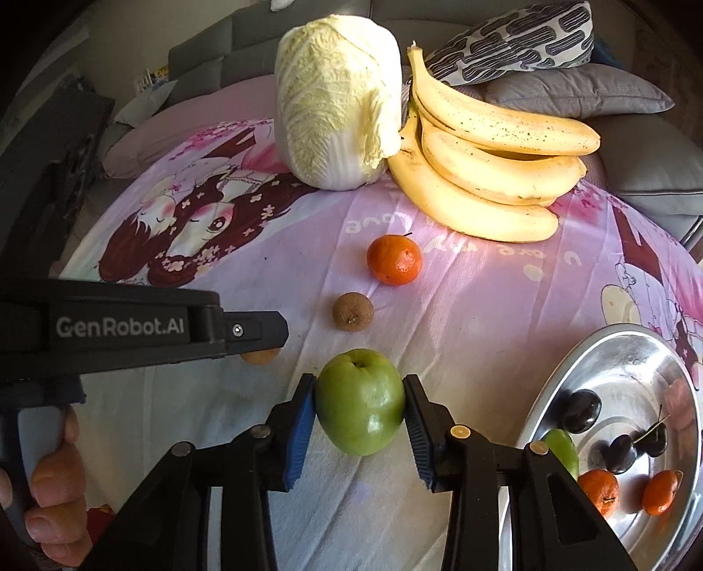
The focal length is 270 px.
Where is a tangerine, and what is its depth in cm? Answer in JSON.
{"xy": [394, 259], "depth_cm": 17.0}
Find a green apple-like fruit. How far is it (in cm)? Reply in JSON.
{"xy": [360, 402], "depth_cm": 9.5}
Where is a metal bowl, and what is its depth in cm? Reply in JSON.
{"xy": [571, 374], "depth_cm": 11.7}
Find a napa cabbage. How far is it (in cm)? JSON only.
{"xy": [336, 110], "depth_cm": 15.0}
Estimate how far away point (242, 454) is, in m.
0.066
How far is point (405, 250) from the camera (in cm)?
16.9
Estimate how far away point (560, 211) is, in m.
0.216
